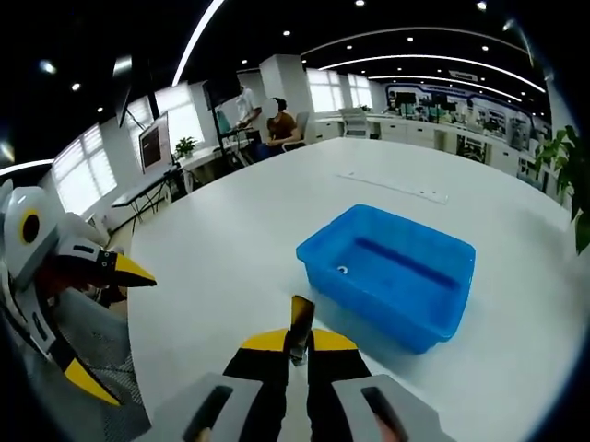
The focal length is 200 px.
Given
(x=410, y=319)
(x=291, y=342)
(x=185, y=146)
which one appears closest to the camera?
(x=291, y=342)

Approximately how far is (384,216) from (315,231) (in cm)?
11.8

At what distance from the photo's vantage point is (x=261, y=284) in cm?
23.6

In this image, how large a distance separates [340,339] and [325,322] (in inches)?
3.97

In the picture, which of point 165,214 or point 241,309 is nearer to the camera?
point 241,309

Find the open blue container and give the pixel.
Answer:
(433, 324)

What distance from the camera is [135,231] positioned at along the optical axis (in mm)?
486

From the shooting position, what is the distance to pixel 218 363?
15.3 centimetres

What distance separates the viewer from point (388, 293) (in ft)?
0.62

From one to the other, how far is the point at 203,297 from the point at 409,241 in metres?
0.27

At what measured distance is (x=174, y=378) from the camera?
134mm

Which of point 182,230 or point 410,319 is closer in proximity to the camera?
point 410,319

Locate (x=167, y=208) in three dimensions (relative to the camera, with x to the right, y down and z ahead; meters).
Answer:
(-0.465, -0.090, 0.581)

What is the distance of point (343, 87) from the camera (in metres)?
4.48

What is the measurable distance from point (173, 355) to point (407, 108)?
5449 mm

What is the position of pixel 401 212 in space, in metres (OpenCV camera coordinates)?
(0.186, -0.038, 0.313)

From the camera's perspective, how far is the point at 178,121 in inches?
123.94

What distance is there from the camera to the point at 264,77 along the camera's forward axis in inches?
131.63
